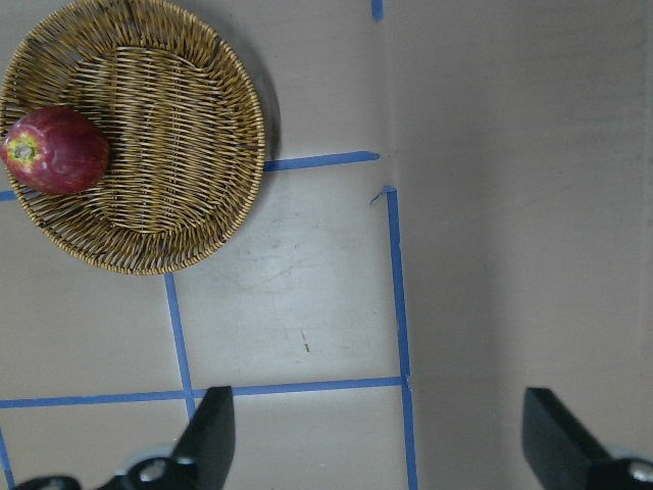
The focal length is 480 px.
- what depth is pixel (520, 54) at
Round it. Write numbers in words.
- Forty-three centimetres
- Tell me if pixel (252, 64) is beyond 20 centimetres from the camera. Yes or no?
- Yes
- So how far away from us is pixel (302, 83) in this picture? Round it. Write numbers in words.
- Forty-five centimetres
- How far does pixel (572, 360) lie from the point of view of this shot? Round it. Write numbers in words.
- Forty-nine centimetres
- Could you estimate how far pixel (357, 400) is from the camera? Round it. Write numbers in words.
- Fifty-one centimetres
